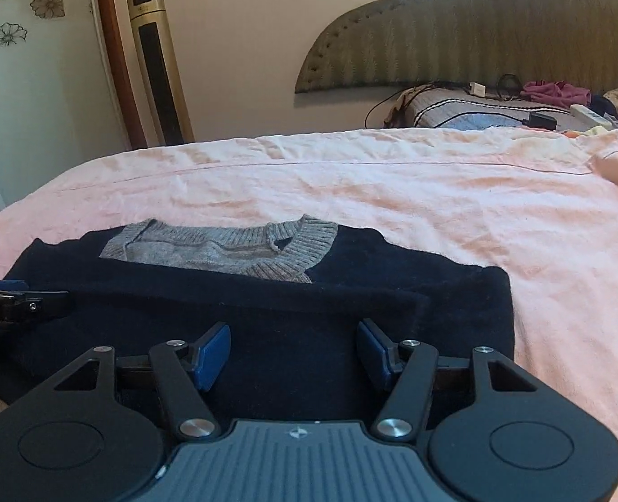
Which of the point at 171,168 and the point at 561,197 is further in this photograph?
the point at 171,168

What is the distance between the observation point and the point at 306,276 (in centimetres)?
19.7

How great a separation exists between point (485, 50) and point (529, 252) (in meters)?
1.136

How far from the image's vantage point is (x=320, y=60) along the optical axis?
1.049 metres

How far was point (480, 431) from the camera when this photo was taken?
5.2 cm

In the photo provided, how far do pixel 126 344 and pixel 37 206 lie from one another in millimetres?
493

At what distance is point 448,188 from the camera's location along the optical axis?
0.924ft

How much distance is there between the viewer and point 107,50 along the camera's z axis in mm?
1049

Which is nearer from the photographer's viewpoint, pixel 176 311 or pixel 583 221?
pixel 176 311

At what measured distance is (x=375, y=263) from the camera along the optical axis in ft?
0.662

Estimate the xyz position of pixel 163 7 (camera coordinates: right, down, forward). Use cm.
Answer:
(-50.0, -85.8, 85.9)

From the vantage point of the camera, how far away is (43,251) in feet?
0.860

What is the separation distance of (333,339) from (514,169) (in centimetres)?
29.0

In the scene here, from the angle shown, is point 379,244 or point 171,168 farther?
point 171,168

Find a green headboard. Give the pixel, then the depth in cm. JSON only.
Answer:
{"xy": [481, 28], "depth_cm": 87.2}

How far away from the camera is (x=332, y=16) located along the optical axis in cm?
97.3

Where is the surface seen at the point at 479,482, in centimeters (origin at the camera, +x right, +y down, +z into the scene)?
(2.8, 3.7, 4.0)

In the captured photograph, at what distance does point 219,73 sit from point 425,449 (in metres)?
1.334
